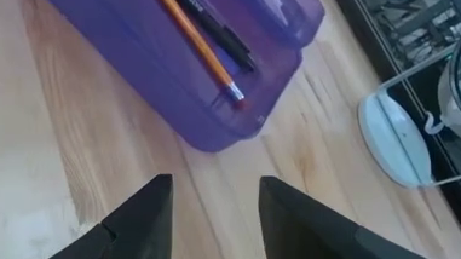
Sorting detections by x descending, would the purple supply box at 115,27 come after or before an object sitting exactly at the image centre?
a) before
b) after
b)

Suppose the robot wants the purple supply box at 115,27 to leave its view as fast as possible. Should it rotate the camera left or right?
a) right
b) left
a)

